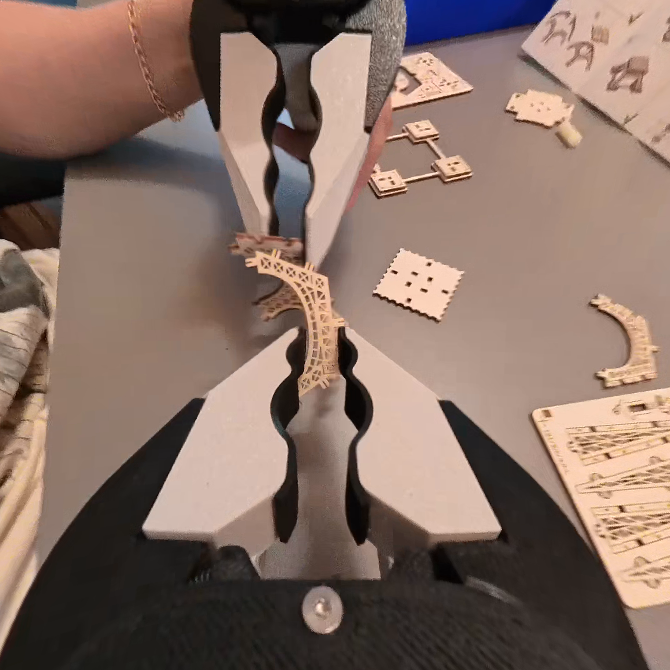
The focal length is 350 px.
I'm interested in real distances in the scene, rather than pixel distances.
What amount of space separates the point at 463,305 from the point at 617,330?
0.093 m

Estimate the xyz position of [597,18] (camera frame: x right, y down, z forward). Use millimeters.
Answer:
(250, -301, 379)

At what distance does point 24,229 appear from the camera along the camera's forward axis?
766mm

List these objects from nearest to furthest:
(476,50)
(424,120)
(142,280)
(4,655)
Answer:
1. (4,655)
2. (142,280)
3. (424,120)
4. (476,50)

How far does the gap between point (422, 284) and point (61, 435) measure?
0.231 metres

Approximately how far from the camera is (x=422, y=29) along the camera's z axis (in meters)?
0.437

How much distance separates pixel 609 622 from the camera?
0.165 ft

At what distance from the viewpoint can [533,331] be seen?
22.6 centimetres

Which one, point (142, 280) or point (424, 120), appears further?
point (424, 120)

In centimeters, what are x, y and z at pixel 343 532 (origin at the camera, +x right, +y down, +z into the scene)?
(0.3, 9.4, 16.0)

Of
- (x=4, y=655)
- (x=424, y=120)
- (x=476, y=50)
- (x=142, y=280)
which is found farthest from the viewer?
(x=476, y=50)

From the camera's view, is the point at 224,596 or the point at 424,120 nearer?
the point at 224,596

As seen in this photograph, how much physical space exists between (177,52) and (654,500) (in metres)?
0.382

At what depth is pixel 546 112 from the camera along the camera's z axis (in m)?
0.363

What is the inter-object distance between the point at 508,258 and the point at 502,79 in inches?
10.34

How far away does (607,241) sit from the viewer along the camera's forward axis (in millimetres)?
272

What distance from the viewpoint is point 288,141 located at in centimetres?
22.3

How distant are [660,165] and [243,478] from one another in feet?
1.385

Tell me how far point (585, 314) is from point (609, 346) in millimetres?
25

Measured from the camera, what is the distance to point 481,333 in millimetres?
225

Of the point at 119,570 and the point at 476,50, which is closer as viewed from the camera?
the point at 119,570

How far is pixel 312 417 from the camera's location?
191 millimetres

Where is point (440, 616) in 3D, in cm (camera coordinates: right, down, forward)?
(1.4, 3.9, 4.6)
